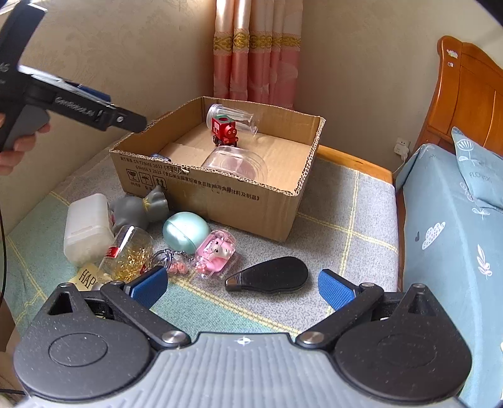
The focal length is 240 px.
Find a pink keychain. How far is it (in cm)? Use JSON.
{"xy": [212, 255], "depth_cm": 23.1}
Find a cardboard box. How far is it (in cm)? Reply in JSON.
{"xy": [287, 139], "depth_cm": 43.2}
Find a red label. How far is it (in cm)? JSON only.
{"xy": [112, 252], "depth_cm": 20.3}
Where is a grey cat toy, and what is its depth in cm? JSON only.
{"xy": [137, 211], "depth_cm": 25.4}
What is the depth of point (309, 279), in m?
0.24
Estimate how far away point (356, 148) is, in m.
1.25
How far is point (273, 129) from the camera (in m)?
0.43
